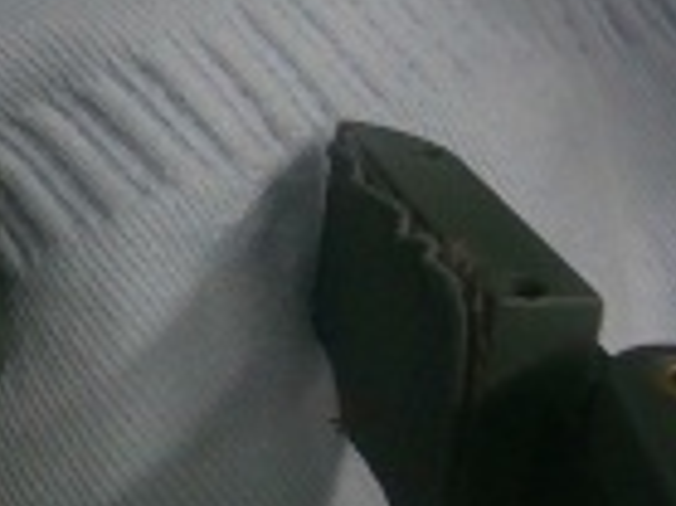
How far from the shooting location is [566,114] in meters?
0.136

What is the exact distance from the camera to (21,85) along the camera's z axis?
9.9cm

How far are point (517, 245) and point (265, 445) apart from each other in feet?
0.103

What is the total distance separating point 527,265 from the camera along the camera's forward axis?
0.267ft

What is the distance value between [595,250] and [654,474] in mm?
67

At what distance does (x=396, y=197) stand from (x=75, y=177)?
3.0 cm

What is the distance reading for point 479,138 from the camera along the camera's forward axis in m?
0.124

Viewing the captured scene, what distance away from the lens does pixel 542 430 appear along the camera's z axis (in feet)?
0.263

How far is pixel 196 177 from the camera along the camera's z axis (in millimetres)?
101

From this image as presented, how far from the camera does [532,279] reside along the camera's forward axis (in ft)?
0.261

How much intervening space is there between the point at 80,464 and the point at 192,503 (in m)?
0.011

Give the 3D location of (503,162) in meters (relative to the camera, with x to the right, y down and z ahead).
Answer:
(0.017, -0.010, 0.125)

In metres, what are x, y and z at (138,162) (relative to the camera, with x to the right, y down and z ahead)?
(-0.019, -0.008, 0.099)

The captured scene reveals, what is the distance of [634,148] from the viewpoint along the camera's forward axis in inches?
5.62

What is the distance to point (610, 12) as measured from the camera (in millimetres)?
144

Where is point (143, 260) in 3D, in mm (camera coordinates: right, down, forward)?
(-18, 1, 98)
